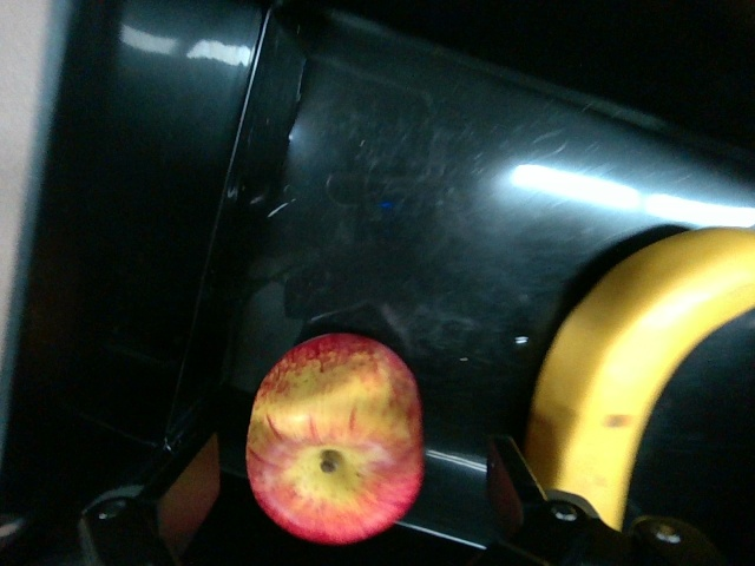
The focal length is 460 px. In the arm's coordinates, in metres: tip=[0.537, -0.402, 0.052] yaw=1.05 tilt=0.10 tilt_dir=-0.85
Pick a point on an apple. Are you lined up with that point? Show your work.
Apple: at (335, 455)
Where the gripper would land: (352, 460)
Error right in the picture ≈ -0.005 m
Error up in the picture ≈ 0.007 m
Picture right, in the arm's axes = (cos(yaw), sin(yaw)) = (cos(1.05), sin(1.05)) = (0.498, 0.867)
Picture up, in the arm's axes = (-sin(yaw), cos(yaw)) = (-0.867, 0.498)
Move = error right × picture right + error up × picture up = -0.005 × (0.498, 0.867) + 0.007 × (-0.867, 0.498) = (-0.009, -0.001) m
Target = tip + move = (0.537, -0.402) + (-0.009, -0.001) = (0.528, -0.403) m
Length of the move = √((-0.009)² + (-0.001)²) = 0.009 m
Lined up (within 0.02 m)? 0.009 < 0.02, so yes
